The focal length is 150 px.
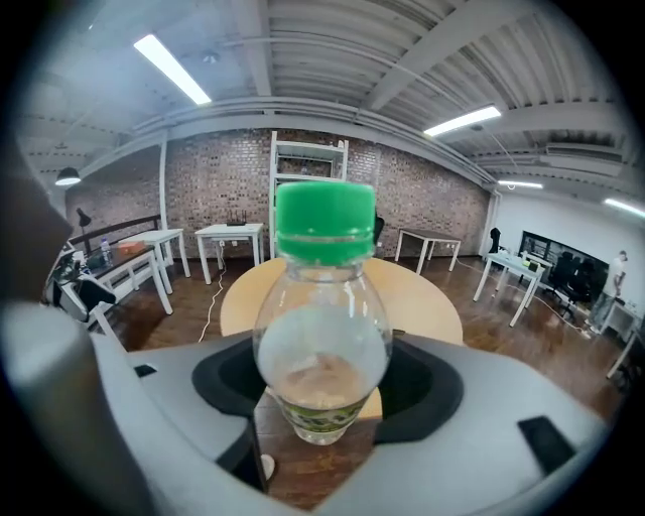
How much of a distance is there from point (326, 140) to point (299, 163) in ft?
2.07

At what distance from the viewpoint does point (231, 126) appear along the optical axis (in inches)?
74.27

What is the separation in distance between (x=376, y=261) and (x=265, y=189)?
7.347 ft

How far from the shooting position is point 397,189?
9.238ft

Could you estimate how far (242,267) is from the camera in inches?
95.62

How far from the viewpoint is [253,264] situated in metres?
2.56

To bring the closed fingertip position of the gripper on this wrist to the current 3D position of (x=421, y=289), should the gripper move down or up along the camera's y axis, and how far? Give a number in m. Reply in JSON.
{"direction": "down", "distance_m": 0.122}

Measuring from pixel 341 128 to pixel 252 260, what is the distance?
2.90m

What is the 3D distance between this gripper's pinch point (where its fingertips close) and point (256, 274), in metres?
0.70

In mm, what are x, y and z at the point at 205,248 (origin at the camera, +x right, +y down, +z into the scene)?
(-2254, -104, 2501)

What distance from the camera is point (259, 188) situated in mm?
2366

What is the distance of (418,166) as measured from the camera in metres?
2.73

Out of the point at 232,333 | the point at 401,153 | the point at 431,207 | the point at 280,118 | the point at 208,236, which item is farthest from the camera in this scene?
the point at 431,207

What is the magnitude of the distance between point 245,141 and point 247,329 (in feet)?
9.49

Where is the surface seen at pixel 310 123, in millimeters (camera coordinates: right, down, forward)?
(-201, -2219, 2125)

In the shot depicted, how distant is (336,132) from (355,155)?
536 millimetres

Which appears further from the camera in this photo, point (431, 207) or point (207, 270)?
point (431, 207)

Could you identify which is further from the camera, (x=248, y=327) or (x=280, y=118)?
(x=280, y=118)

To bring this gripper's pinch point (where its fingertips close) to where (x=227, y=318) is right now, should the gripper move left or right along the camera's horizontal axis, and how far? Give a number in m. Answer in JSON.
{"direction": "left", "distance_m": 0.295}

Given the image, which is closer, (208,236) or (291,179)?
(208,236)

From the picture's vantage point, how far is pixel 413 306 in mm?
532

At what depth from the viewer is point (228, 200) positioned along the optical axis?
231.3 centimetres

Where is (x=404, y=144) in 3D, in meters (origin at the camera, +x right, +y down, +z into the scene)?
(1.662, -2.220, 2.487)

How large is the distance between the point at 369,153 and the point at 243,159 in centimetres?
224.9

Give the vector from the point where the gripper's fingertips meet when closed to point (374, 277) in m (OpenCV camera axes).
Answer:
(0.276, 0.071, 0.660)

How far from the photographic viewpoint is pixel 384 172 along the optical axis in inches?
104.53

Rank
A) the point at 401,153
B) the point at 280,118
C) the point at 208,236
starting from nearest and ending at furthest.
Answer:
the point at 208,236 < the point at 280,118 < the point at 401,153
